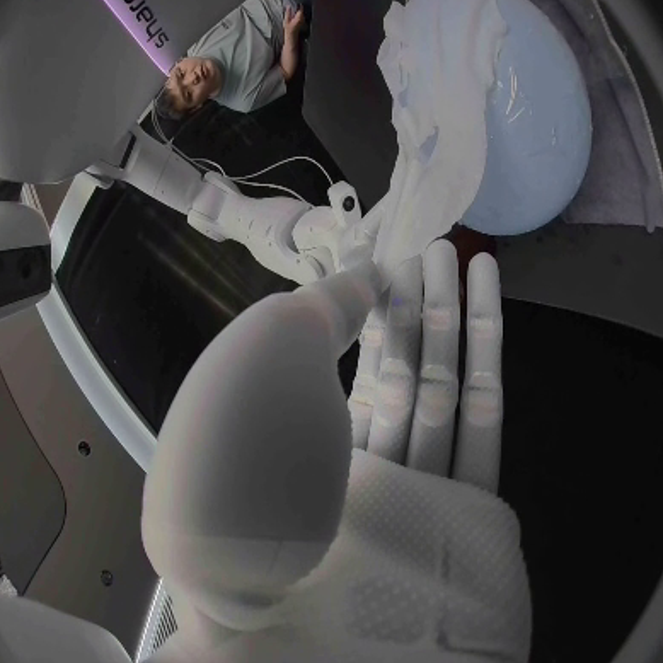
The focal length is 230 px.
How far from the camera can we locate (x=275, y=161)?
43.08 inches

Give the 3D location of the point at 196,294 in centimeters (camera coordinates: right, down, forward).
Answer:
(-70.2, -16.2, 109.0)

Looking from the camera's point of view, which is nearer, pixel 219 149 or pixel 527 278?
pixel 527 278

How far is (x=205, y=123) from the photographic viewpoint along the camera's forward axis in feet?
3.24

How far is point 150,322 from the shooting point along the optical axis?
41.79 inches

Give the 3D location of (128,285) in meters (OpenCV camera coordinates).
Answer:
(-1.147, -0.220, 1.009)

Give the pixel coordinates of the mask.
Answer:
(420, 120)

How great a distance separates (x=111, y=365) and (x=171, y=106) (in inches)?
48.60

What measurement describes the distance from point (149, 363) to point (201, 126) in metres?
1.12

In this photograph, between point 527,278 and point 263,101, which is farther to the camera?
point 263,101

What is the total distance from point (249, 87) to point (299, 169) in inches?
16.60

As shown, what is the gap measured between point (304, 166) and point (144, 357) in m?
1.24

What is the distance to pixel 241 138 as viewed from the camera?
1.04 metres

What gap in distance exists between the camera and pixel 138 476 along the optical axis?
2.849ft

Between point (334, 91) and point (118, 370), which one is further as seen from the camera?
point (118, 370)

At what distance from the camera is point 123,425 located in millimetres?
959

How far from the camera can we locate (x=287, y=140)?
3.573ft

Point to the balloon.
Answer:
(530, 101)

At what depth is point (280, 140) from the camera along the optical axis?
1083 mm
